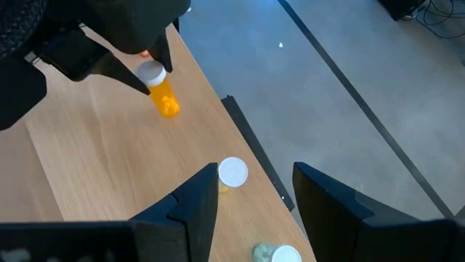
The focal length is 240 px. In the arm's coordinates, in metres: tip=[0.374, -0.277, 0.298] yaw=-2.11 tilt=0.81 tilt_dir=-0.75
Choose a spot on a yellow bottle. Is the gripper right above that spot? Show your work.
Yellow bottle: pixel (232, 173)
Going straight down, the gripper lands at: (215, 209)
Error right in the image ≈ 0.006 m
Error up in the image ≈ 0.023 m
Image right, in the arm's axes = (cos(yaw), sin(yaw)) = (cos(-2.11), sin(-2.11)) = (-0.513, -0.858)
Image up, in the arm's axes = (-sin(yaw), cos(yaw)) = (0.858, -0.513)
Move = error right × image right + error up × image up = 0.006 × (-0.513, -0.858) + 0.023 × (0.858, -0.513) = (0.017, -0.017) m
Target = tip + move = (0.374, -0.277) + (0.017, -0.017) = (0.391, -0.294) m
Distance to move = √(0.017² + (-0.017)²) = 0.024 m
Lined up (within 0.02 m)? 0.024 ≥ 0.02, so no
